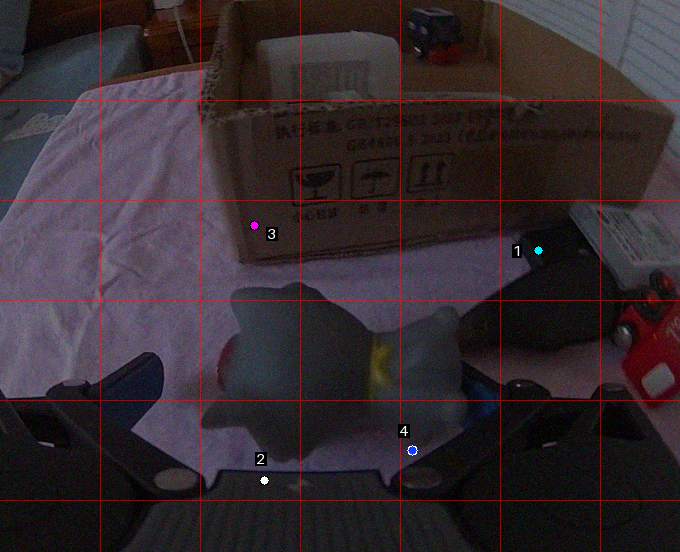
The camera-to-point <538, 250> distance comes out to 191 mm.
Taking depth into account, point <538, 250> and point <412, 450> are 117 mm apart.
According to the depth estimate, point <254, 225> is 167 mm from the camera.
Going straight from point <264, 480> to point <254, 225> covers 124 mm.
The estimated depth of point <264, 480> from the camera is 57 mm.
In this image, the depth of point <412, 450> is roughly 136 mm.
